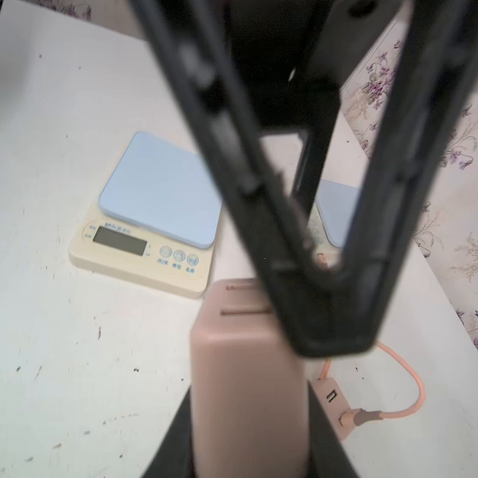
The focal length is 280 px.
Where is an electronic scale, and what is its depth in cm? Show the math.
Location: (144, 239)
Endpoints: (99, 196), (216, 228)
Span in the image = sqrt((216 - 99)^2 + (228 - 196)^2) = 121 px
Physical span: about 12.5 cm
Distance = focal length * physical span / span in the image = 280 * 12.5 / 121 = 28.9 cm
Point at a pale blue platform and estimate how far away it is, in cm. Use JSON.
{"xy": [158, 193], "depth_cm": 31.8}
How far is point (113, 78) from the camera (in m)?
0.43
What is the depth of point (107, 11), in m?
0.53
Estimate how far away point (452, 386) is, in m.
0.42
